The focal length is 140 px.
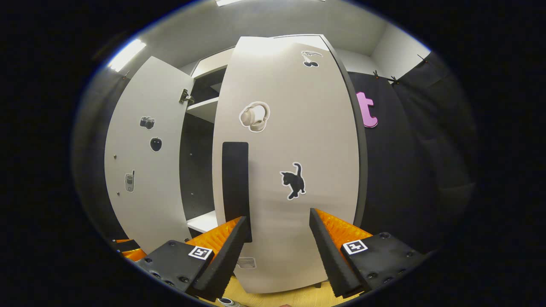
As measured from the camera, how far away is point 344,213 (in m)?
0.203

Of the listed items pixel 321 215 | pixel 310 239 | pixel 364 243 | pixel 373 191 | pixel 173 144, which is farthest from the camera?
pixel 373 191

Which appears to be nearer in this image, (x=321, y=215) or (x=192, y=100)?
(x=321, y=215)

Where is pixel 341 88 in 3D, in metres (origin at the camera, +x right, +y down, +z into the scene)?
(0.137, -0.157, 0.219)

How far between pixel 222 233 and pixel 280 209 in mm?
137

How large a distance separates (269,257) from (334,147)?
28.9cm

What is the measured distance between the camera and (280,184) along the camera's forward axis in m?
0.227

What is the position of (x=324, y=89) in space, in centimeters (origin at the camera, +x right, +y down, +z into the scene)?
(10.0, -15.0, 22.5)

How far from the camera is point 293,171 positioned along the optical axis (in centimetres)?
22.5

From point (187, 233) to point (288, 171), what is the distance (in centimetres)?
41.9

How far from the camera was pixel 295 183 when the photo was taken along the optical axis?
22.3cm

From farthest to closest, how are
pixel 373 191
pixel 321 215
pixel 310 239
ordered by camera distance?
1. pixel 373 191
2. pixel 310 239
3. pixel 321 215

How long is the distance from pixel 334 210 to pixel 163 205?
41.6 centimetres

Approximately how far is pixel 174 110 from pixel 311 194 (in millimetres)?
427

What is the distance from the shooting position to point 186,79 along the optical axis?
0.309 meters

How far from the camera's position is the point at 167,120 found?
27.9cm

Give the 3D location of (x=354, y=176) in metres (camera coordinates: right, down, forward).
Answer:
(0.141, 0.038, 0.206)

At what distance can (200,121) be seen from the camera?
424mm

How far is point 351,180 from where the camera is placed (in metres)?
0.207

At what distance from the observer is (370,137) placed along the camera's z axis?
2.109 feet

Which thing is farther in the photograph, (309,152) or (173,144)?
(173,144)

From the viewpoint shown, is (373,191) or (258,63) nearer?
(258,63)

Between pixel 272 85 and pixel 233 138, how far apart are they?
143 mm
